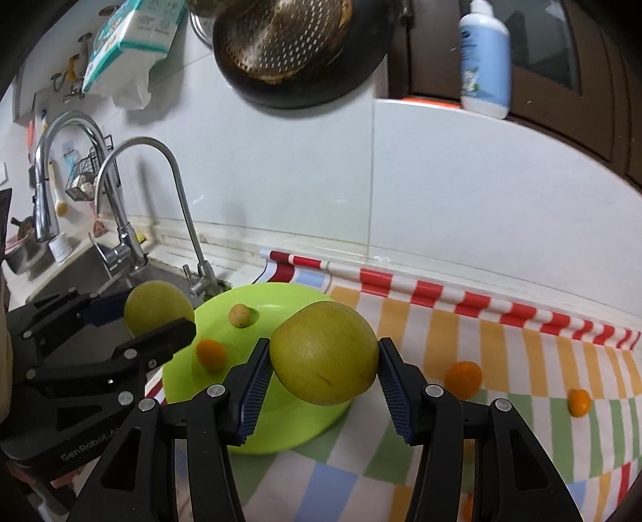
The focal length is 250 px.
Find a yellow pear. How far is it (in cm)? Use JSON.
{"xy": [325, 353], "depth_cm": 9.4}
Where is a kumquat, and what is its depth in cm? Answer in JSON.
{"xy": [211, 353], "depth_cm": 22.5}
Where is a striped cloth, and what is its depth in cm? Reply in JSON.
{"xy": [502, 353], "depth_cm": 23.6}
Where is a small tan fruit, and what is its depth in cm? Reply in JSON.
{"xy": [240, 315], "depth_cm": 27.7}
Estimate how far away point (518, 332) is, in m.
0.258
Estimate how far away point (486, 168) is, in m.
0.206
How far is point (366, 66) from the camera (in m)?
0.180
